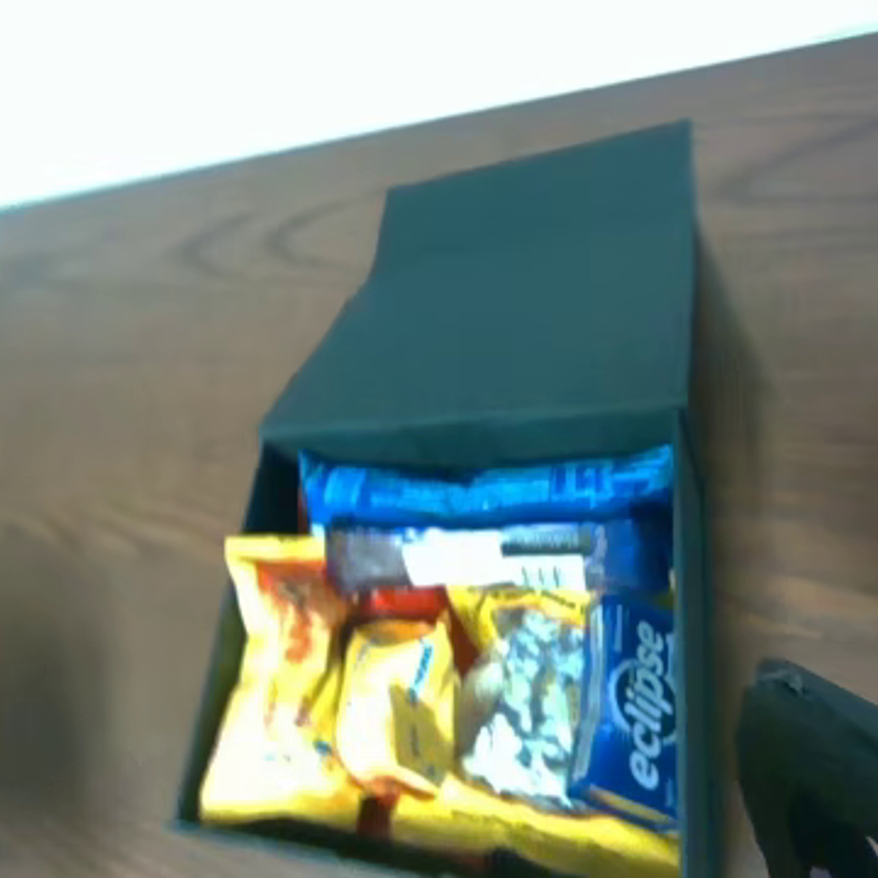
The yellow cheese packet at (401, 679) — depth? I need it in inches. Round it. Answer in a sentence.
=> From the viewpoint of this photo, the yellow cheese packet at (401, 679) is 12 inches away.
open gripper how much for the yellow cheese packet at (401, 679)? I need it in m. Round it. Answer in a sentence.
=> The yellow cheese packet at (401, 679) is approximately 0.04 metres in width.
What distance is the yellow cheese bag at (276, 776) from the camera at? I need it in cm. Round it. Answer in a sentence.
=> The depth of the yellow cheese bag at (276, 776) is 32 centimetres.
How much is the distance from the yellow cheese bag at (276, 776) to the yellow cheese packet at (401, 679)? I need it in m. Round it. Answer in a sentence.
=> Going straight from the yellow cheese bag at (276, 776) to the yellow cheese packet at (401, 679) covers 0.07 metres.
